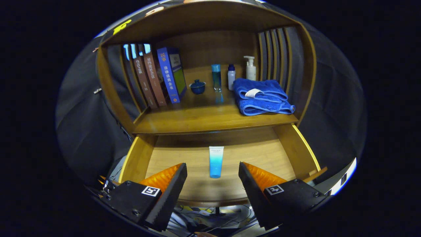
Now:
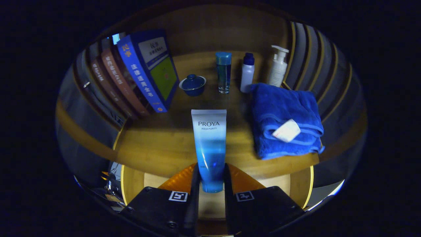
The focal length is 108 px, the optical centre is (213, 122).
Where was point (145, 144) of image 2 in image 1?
[163, 118]
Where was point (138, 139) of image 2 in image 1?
[158, 116]
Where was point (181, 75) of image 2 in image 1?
[189, 83]
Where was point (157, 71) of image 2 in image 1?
[176, 74]
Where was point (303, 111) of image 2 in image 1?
[266, 86]
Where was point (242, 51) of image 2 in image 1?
[226, 64]
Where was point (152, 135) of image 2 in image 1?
[169, 113]
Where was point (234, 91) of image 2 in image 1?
[224, 90]
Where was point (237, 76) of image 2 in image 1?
[226, 81]
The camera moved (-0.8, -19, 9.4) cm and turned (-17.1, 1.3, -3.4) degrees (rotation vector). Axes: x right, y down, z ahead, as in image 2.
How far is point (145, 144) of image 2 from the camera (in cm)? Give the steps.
Match in image 1: (163, 118)
Lens distortion: too large to triangulate
Estimated depth ≈ 22.3 cm
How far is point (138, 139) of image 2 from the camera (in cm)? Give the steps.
Match in image 1: (158, 116)
Lens distortion: too large to triangulate
Estimated depth ≈ 23.0 cm
